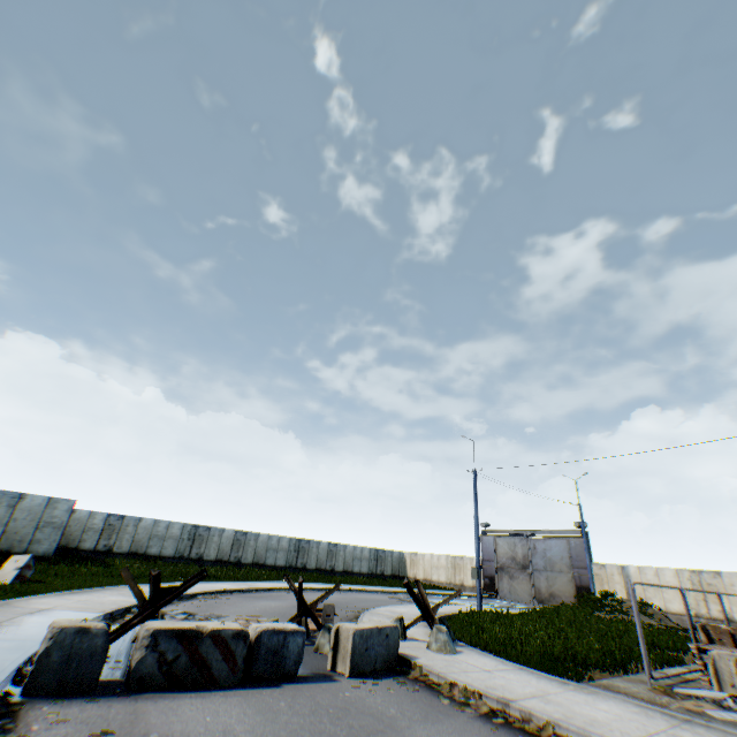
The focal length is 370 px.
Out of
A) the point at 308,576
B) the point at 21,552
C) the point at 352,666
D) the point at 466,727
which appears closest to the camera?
the point at 466,727

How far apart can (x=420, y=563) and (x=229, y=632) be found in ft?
145

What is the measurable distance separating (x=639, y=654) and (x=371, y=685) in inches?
432

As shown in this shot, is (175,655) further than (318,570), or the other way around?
(318,570)

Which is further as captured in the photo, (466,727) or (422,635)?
(422,635)

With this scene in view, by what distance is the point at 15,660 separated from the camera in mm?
6086

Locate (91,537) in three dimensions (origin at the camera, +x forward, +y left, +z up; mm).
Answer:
(29953, 22512, -13713)

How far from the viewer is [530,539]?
3628 centimetres

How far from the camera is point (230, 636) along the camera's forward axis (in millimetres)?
6816

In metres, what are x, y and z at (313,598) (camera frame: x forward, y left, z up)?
(20.83, 3.09, -12.99)

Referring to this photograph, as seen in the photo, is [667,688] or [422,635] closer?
[667,688]

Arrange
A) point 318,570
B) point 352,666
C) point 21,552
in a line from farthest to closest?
1. point 318,570
2. point 21,552
3. point 352,666

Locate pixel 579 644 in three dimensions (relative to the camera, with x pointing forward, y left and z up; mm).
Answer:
(10773, -6178, -8063)

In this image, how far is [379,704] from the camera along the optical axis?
6457mm

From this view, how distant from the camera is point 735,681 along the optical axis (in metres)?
8.41

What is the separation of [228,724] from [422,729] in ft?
9.42

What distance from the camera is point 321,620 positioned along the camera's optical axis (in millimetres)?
11891

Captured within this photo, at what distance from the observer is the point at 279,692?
650cm

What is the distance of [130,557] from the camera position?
102 feet

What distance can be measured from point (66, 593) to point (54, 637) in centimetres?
970

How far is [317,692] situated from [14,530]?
2127cm

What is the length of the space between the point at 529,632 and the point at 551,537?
85.9 feet

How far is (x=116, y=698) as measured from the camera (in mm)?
5590
